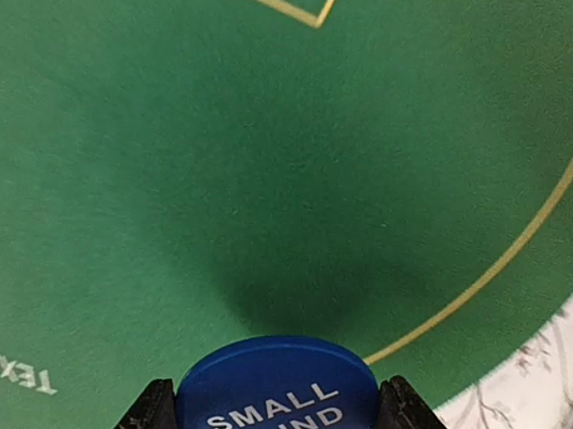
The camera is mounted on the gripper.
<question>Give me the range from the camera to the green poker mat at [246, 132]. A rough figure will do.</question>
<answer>Approx. 116 mm</answer>
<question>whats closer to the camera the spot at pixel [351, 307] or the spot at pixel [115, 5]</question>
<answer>The spot at pixel [115, 5]</answer>
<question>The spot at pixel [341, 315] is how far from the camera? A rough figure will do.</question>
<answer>Approx. 131 mm</answer>
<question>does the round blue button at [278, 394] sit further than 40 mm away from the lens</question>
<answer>Yes</answer>
